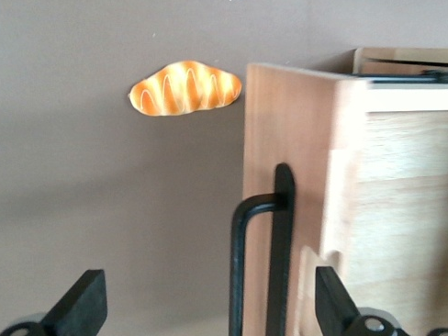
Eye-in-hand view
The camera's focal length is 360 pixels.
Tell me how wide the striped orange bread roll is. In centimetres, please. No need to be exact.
6
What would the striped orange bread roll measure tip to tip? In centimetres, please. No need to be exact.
13
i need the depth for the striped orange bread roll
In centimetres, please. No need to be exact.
42
